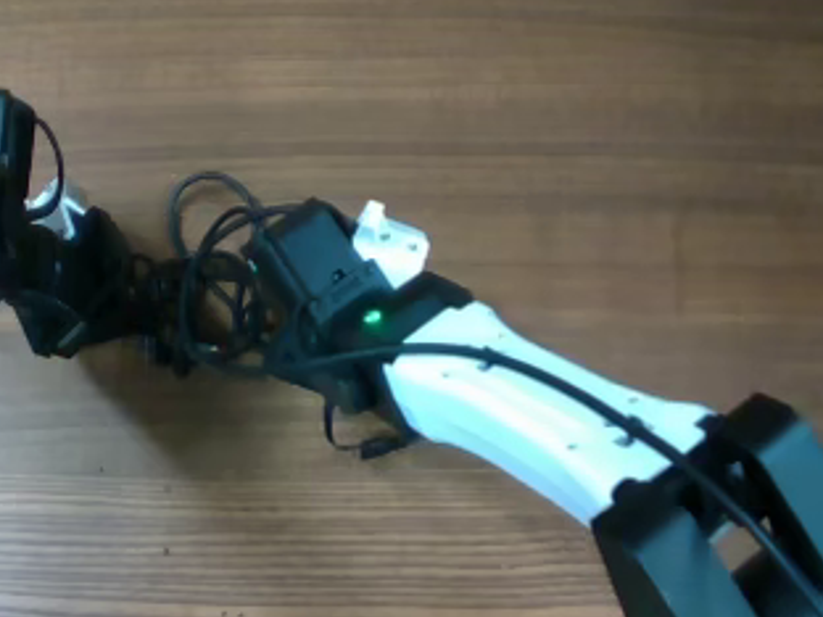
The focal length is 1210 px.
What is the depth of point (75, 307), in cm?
85.1
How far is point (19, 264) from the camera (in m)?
0.801
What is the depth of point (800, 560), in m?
0.486
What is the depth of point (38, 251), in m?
0.812
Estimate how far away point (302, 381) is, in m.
0.824
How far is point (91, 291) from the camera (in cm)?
85.1
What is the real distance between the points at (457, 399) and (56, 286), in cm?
34.7
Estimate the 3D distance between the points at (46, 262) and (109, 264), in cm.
4.9
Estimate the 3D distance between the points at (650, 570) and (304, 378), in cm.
39.5
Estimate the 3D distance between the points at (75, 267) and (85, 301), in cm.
2.7
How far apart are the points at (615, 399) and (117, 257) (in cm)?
41.7
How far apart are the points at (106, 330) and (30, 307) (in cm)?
6.6
